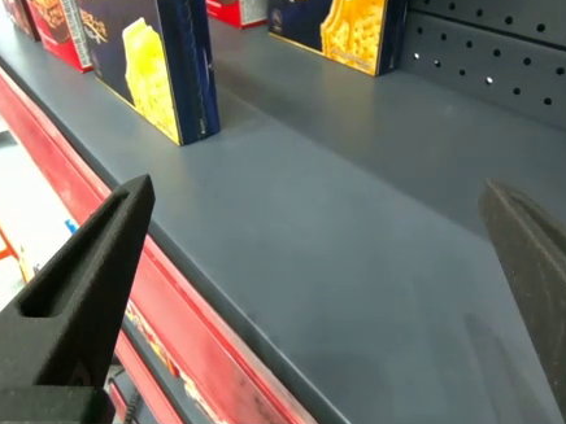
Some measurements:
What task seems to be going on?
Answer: The gripper seems to be stocking or picking boxed goods on a store shelf.
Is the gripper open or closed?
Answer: It's open.
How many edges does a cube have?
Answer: A cube has 12 edges.
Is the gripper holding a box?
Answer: No, it's empty.
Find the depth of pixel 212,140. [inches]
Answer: 13.2
